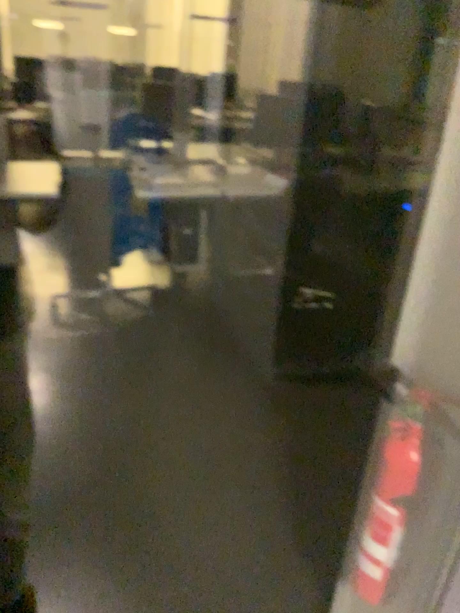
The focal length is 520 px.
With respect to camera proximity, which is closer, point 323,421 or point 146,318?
point 323,421

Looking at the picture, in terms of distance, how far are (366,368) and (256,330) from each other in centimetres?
71

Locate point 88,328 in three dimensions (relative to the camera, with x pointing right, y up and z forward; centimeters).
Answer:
(-80, -16, 300)

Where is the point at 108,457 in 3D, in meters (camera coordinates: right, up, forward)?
(-0.47, -0.62, 2.05)

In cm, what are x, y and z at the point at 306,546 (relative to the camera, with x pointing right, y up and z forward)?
(26, -82, 174)

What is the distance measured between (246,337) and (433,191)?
2212 mm

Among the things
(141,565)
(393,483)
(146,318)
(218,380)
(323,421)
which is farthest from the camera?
(146,318)

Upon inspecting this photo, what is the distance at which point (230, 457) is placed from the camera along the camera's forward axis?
6.94 ft

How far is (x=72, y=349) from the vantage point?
278cm

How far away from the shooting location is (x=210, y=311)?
11.1 feet

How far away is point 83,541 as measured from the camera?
66.5 inches

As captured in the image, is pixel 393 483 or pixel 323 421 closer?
pixel 393 483

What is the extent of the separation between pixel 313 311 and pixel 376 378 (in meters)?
1.14

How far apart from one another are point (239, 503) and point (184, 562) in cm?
32

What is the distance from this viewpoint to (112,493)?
1878 millimetres

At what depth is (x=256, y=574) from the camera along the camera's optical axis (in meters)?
1.63

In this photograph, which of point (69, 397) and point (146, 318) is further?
point (146, 318)

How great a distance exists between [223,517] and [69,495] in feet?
1.80

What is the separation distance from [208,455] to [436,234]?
1.47 metres

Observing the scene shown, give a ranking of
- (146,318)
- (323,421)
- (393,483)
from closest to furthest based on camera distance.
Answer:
(393,483) → (323,421) → (146,318)

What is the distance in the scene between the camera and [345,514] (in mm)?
1876

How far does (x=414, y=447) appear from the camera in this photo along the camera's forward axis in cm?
94

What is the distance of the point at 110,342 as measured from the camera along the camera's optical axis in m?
2.87
